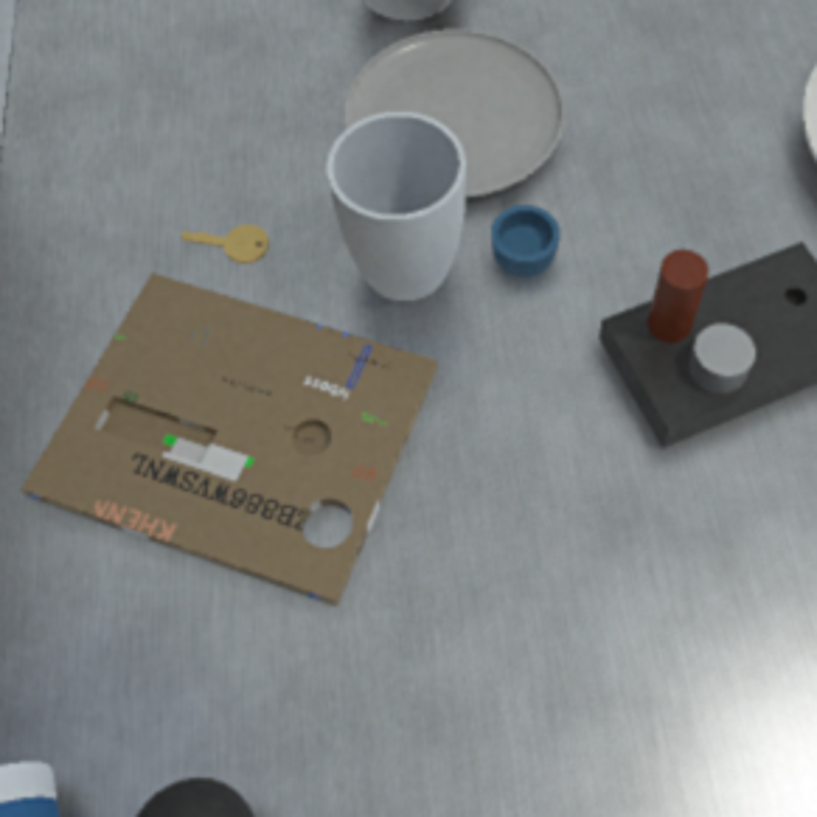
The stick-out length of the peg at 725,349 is 2 centimeters.
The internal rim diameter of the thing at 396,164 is 7 centimeters.
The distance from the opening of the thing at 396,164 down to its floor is 9 centimeters.
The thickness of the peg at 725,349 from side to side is 3 centimeters.
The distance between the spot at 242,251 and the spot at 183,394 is 10 centimeters.
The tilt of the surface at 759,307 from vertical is 90°.
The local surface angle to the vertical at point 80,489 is 89°.
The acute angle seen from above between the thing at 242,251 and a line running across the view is 20°.
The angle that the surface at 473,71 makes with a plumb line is 90°.
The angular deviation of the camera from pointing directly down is 27°.
